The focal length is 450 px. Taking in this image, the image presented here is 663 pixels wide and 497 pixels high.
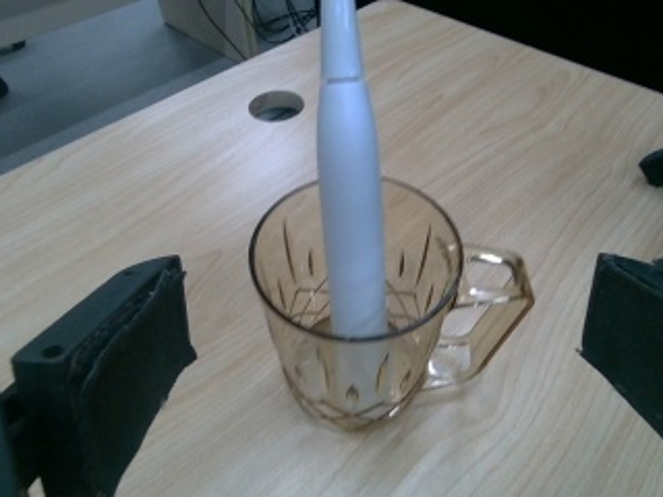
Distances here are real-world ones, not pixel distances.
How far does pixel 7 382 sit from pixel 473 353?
244 mm

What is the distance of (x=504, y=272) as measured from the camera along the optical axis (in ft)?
0.909

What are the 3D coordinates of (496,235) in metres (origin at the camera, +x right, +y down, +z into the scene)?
(0.109, -0.009, 0.296)

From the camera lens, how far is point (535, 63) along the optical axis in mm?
437

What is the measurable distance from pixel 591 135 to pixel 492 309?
0.262 metres

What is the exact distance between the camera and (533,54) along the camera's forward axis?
0.447 meters

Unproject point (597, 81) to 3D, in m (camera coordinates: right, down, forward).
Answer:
(0.247, -0.155, 0.412)

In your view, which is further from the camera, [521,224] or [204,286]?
[521,224]

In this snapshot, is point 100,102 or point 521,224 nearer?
point 521,224

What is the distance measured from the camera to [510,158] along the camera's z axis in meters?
0.346

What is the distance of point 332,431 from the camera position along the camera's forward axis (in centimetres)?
22.0

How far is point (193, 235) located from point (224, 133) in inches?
4.47

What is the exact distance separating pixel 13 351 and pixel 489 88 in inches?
16.34

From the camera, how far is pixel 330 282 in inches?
7.29

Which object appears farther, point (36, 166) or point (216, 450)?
point (36, 166)

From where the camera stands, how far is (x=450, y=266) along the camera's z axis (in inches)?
6.78

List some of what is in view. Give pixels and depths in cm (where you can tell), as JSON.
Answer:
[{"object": "white electric toothbrush", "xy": [349, 187], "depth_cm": 16.4}, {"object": "amber cut-glass mug", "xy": [415, 359]}]

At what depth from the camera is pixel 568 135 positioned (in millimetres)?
363
